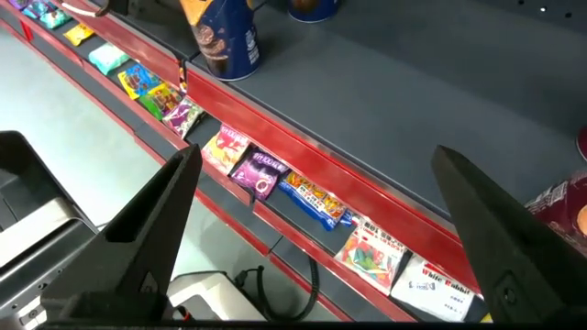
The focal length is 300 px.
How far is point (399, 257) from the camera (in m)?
0.596
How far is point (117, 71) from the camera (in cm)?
96.2
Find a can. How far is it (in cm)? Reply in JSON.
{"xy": [218, 17], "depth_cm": 27.0}
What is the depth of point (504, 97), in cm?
29.9
